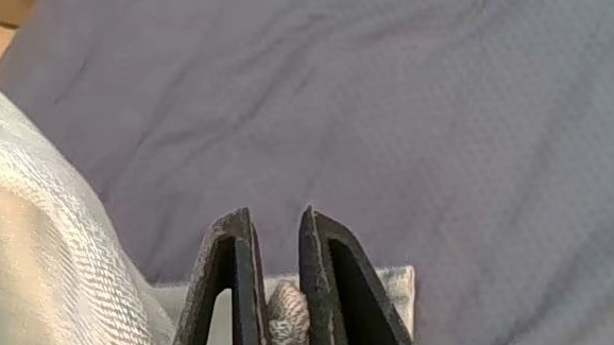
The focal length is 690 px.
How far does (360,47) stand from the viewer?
51.2 cm

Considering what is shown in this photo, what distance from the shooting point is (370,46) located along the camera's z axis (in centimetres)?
51.1

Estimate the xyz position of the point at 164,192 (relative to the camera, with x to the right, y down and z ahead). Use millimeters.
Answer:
(-107, 15, 495)

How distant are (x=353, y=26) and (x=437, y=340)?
237 mm

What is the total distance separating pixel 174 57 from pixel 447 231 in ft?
0.82

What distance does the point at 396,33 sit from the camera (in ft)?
1.68

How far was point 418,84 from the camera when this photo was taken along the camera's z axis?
494mm

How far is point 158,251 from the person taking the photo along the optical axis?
477mm

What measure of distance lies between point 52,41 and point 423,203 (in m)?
0.34

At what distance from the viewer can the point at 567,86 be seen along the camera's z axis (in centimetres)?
47.3

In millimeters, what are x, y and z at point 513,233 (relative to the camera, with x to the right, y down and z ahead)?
(129, 39, 445)

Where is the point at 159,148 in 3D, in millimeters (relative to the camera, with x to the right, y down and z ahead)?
(-113, -19, 512)

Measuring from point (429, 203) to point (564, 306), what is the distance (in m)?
0.10

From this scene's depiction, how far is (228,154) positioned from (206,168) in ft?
0.06

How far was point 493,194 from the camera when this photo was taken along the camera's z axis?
456mm

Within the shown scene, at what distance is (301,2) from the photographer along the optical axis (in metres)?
0.54

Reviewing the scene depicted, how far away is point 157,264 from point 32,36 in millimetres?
252

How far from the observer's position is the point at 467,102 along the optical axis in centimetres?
48.3
